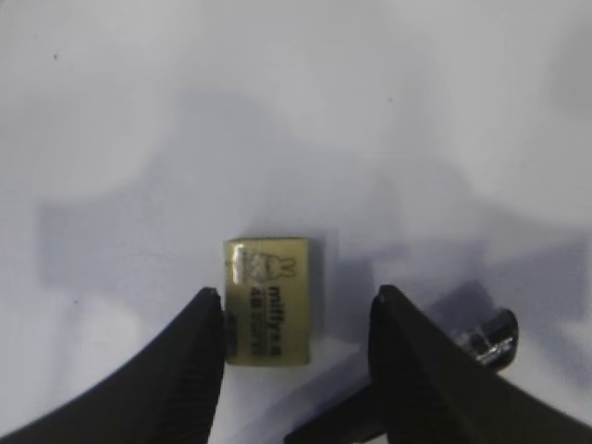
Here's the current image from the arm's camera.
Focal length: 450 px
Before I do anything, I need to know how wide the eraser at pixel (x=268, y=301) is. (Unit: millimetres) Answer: I'd put it at 21mm.
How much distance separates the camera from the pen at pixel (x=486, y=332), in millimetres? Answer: Somewhere near 114mm.
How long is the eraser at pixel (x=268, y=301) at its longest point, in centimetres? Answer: Probably 3.2cm.
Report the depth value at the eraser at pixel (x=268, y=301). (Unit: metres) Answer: Roughly 0.114m from the viewpoint.
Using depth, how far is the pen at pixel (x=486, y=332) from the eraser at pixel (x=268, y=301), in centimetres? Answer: Roughly 5.5cm in a straight line.
